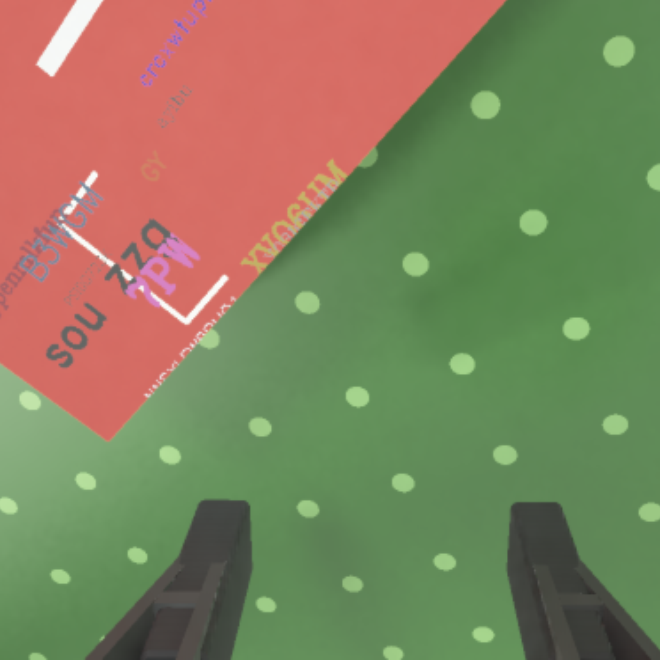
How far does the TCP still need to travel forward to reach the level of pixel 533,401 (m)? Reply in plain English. The forward distance from the fingertips along the approach axis to pixel 533,401 is 0.024 m.
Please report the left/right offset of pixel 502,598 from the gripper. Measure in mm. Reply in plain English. The side offset from the fingertips to pixel 502,598 works out to 25 mm right.
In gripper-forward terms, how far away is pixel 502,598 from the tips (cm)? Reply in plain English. The gripper's remaining advance to be level with pixel 502,598 is 3.0 cm.
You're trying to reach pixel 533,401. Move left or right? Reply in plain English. To grasp pixel 533,401, the jaws have to slide right.
